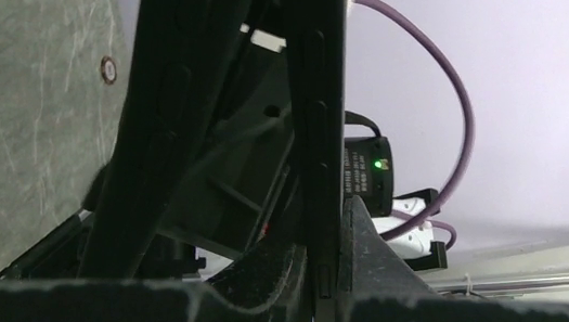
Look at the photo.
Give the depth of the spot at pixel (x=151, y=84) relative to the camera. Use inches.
3.5
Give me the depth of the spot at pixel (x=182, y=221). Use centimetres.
16.1
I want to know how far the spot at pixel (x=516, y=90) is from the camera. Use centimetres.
79.7
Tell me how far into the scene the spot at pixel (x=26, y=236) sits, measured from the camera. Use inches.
20.1
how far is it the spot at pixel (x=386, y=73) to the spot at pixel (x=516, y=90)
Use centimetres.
25.0
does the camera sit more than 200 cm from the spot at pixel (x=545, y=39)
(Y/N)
N
